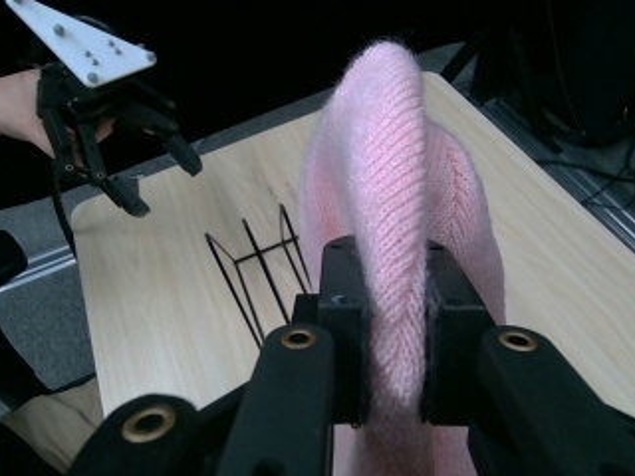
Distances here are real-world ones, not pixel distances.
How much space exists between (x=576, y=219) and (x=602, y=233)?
0.03 m

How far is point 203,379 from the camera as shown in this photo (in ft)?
1.49

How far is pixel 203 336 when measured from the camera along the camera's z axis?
48.3 centimetres

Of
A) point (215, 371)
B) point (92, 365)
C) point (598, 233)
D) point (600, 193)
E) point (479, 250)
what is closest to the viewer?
point (479, 250)

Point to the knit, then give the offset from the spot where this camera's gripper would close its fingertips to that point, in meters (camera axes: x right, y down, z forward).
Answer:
(385, 246), offset (-0.001, -0.005, -0.030)

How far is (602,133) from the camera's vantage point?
139.5cm

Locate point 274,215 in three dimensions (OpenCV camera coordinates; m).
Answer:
(-0.054, -0.030, 0.566)

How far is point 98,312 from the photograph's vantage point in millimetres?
514

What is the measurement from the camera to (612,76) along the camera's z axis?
1261 mm

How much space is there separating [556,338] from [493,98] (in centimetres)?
146.3

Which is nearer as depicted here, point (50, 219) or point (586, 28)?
point (586, 28)

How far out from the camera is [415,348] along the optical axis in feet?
0.26

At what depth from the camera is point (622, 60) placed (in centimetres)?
120.9

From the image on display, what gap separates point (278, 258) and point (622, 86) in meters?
1.30

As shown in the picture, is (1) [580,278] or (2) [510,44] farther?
(2) [510,44]

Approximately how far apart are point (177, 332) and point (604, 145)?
5.154ft

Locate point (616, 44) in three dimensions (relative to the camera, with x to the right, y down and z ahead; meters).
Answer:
(0.868, -0.563, 1.201)

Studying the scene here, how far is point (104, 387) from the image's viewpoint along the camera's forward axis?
46.1 centimetres
